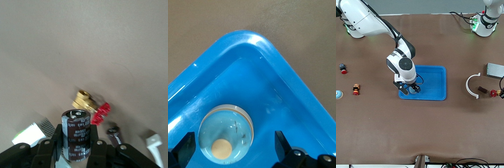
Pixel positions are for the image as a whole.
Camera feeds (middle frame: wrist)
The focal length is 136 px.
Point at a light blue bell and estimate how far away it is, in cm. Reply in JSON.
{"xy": [226, 132], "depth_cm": 13.2}
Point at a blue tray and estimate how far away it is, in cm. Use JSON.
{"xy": [246, 45], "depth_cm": 12.9}
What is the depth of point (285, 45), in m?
0.159
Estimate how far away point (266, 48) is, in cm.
12.9
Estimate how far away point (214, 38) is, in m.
0.159
